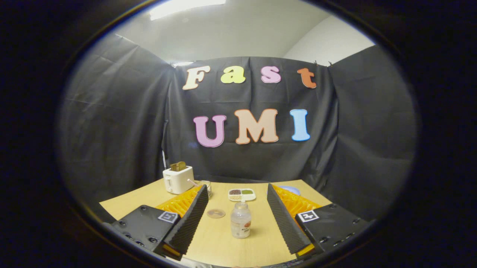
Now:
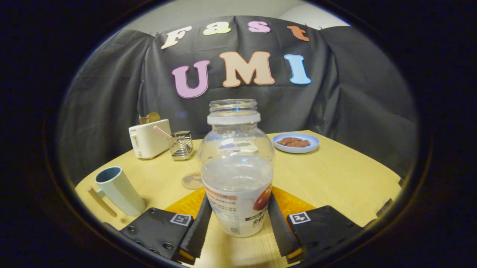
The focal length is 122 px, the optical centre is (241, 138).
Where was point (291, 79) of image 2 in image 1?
[293, 136]
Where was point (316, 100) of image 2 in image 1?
[312, 154]
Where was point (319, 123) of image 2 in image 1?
[313, 172]
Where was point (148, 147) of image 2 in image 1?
[179, 187]
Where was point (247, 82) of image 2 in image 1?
[255, 140]
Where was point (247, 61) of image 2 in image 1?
[257, 120]
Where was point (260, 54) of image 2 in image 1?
[269, 112]
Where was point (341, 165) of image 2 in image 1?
hidden
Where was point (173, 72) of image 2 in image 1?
[194, 120]
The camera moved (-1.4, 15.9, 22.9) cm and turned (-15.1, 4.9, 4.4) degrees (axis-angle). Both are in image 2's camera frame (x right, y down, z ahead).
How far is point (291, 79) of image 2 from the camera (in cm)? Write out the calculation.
Match in image 1: (293, 136)
Lens distortion: too large to triangulate
Estimated depth ≈ 65.9 cm
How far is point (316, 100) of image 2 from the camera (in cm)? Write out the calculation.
Match in image 1: (312, 154)
Lens distortion: too large to triangulate
Estimated depth ≈ 67.2 cm
